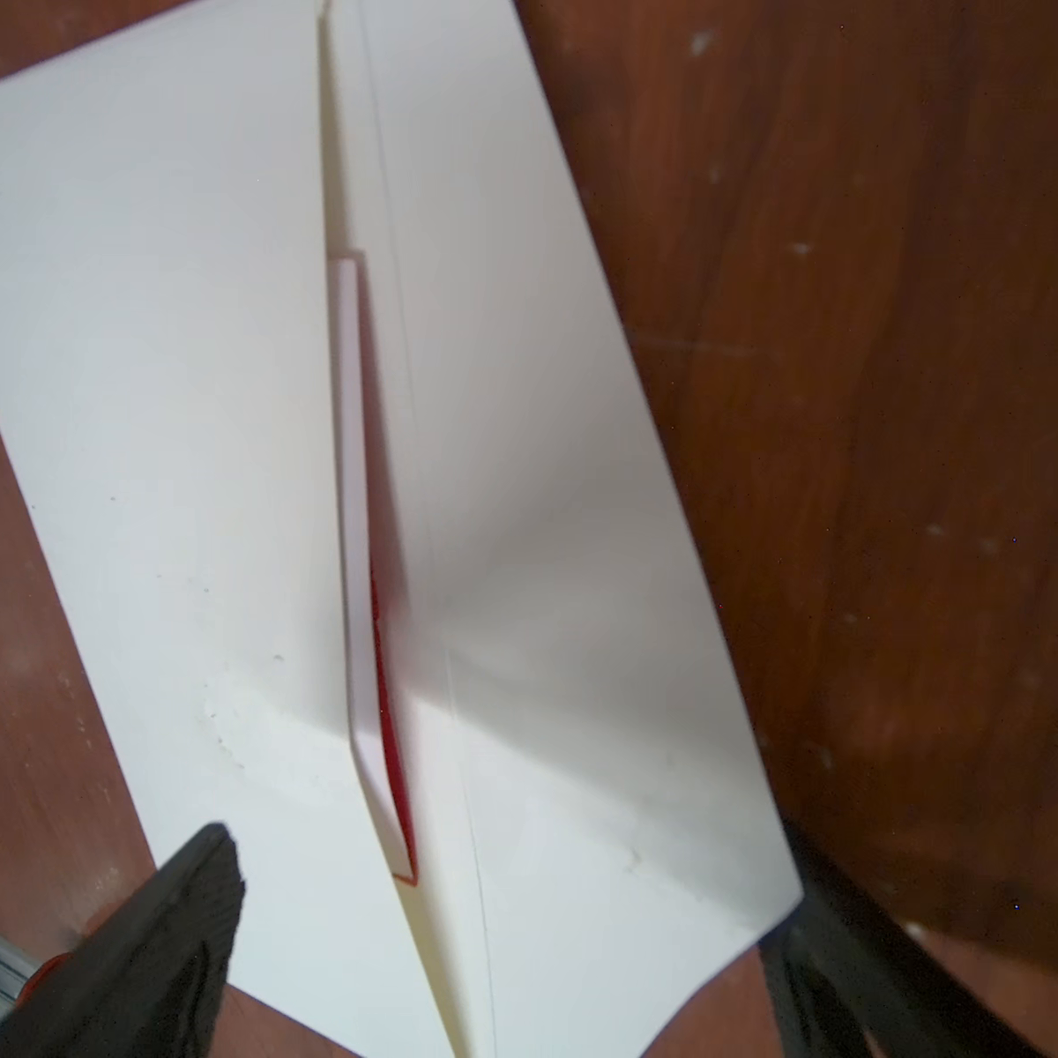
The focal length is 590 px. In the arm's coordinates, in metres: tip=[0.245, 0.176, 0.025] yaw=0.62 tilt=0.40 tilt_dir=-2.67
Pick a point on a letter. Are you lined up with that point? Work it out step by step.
Letter: at (356, 511)
Where the gripper would land: (519, 773)
Error right in the image ≈ -0.031 m
Error up in the image ≈ 0.043 m
Image right, in the arm's axes = (cos(yaw), sin(yaw)) = (cos(0.62), sin(0.62)) = (0.814, 0.581)
Image up, in the arm's axes = (-sin(yaw), cos(yaw)) = (-0.581, 0.814)
Move = error right * image right + error up * image up = -0.031 * (0.814, 0.581) + 0.043 * (-0.581, 0.814) = (-0.050, 0.017) m
Goal = tip + move = (0.245, 0.176) + (-0.050, 0.017) = (0.195, 0.193) m
Distance to move = sqrt((-0.050)^2 + 0.017^2) = 0.053 m
Lined up (within 0.02 m)? 0.053 >= 0.02, so no
